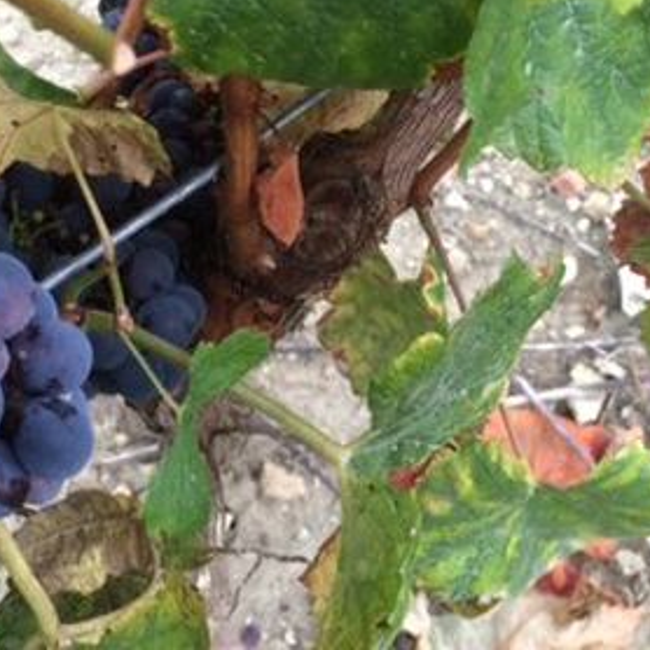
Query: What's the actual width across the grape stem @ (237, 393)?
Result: Approx. 3 millimeters.
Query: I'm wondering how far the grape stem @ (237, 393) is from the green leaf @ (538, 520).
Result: Approx. 64 millimeters.
